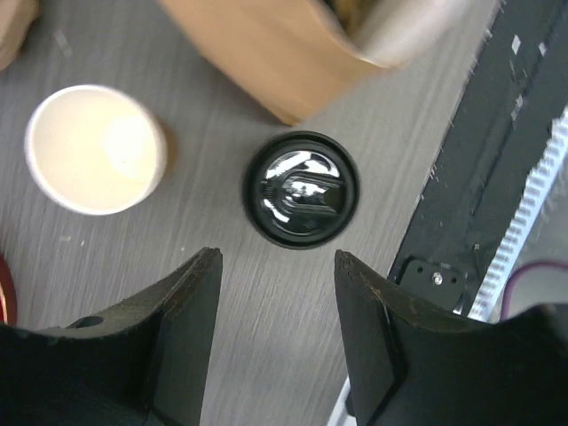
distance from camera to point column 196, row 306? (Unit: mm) It's about 106 millimeters away.
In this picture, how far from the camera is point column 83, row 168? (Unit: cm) Its depth is about 26.8 centimeters.
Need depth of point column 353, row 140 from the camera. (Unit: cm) It's about 34.6 centimeters away.
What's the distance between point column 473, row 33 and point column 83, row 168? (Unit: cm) Roughly 36.9 centimeters.
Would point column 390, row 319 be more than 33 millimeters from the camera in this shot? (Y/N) Y.
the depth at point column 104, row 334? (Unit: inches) Point column 104, row 334 sits about 2.3 inches away.
